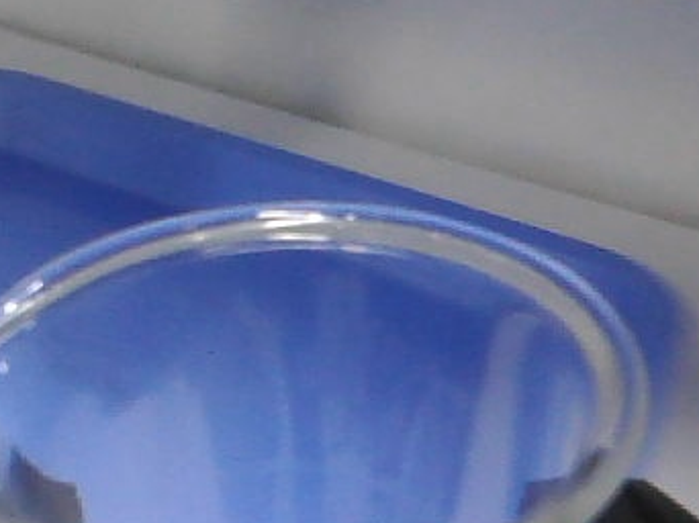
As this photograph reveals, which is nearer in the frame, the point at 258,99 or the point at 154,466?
the point at 154,466

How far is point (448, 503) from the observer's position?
0.909 ft

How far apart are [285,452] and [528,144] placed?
24.9 centimetres

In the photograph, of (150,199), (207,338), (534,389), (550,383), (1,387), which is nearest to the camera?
(1,387)

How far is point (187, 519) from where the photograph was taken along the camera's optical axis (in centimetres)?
14.2

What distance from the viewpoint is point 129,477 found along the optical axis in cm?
13.0

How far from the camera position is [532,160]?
0.486 metres

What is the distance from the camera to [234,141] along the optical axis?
431mm

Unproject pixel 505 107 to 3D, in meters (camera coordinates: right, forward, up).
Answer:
(0.073, 0.482, 0.073)

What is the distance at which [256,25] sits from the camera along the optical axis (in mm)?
524

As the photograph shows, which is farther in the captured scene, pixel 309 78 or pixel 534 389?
pixel 309 78

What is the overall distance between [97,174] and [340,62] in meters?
0.141

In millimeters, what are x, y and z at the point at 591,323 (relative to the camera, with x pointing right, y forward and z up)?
(88, 373, -23)

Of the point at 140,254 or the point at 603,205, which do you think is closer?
the point at 140,254

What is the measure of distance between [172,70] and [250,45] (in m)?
0.054

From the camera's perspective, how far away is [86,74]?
576 mm

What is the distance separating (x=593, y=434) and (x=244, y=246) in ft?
0.165

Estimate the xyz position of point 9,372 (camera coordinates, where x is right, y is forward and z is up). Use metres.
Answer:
(-0.038, 0.112, -0.013)

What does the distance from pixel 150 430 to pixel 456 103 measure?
14.82 inches

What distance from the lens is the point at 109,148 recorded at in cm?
44.3

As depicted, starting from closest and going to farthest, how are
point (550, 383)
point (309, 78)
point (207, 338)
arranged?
point (207, 338)
point (550, 383)
point (309, 78)

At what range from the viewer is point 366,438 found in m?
0.306
